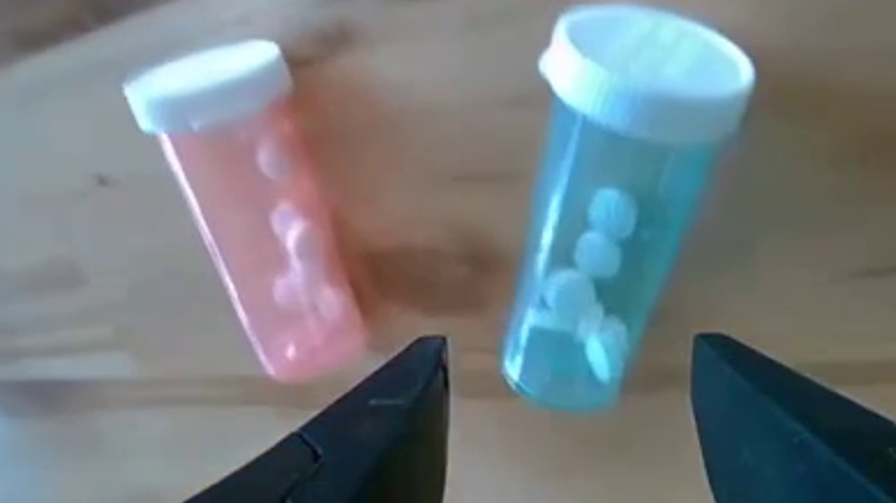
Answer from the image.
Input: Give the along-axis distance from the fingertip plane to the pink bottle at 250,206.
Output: 0.038 m
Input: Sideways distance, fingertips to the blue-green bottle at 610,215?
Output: 0.003 m right
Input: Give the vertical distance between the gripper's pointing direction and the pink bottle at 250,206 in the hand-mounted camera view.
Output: 0.011 m up
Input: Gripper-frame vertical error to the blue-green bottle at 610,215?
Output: 0.021 m up
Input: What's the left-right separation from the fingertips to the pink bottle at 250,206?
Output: 0.060 m left
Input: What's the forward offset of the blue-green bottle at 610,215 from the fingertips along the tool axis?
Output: 0.006 m
